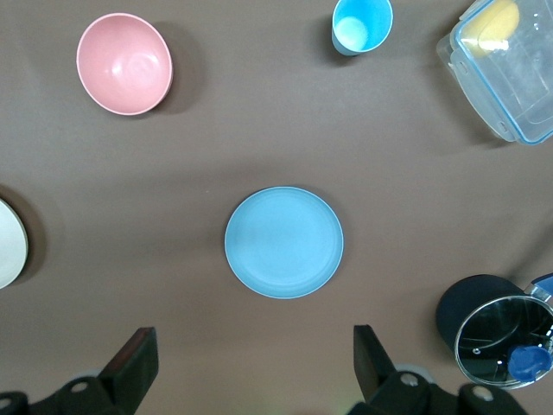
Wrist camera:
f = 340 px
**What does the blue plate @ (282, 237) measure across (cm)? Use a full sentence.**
The blue plate @ (282, 237) has a width of 20.3 cm.

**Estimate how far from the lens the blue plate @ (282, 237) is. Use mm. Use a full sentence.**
The blue plate @ (282, 237) appears at a camera distance of 583 mm.

